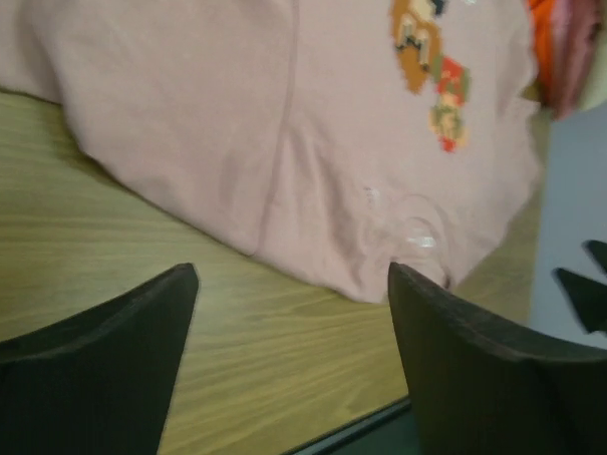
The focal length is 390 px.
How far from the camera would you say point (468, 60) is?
1.459 feet

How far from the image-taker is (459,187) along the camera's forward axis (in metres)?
0.456

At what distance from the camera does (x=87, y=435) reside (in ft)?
0.250

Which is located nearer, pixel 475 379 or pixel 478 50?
pixel 475 379

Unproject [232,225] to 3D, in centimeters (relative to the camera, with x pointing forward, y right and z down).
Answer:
(24.2, -4.4, -0.1)

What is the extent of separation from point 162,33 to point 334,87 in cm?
13.3

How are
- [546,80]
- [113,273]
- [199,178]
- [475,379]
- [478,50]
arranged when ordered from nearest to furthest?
[475,379] → [113,273] → [199,178] → [478,50] → [546,80]

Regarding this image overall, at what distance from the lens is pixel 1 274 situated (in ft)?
0.538

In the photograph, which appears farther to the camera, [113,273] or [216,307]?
[216,307]

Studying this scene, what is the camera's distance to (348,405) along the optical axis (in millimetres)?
346

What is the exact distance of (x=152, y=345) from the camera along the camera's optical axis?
0.349 feet

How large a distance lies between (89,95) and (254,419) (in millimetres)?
223

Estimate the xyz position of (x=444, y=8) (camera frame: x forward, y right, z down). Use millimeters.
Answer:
(397, 145, -224)

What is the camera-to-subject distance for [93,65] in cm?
18.0

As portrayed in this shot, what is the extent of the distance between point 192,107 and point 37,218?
0.095 meters

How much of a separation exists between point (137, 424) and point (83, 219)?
0.118 metres

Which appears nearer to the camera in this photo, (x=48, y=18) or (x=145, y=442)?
(x=145, y=442)

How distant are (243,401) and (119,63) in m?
0.214

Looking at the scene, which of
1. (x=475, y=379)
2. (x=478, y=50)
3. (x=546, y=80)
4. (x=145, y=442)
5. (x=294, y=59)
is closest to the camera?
(x=475, y=379)

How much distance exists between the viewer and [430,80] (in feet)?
1.278

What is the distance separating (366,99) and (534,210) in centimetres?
50.8

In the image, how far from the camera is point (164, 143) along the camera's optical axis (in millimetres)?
207

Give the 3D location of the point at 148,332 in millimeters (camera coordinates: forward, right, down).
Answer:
(105, -41, 28)
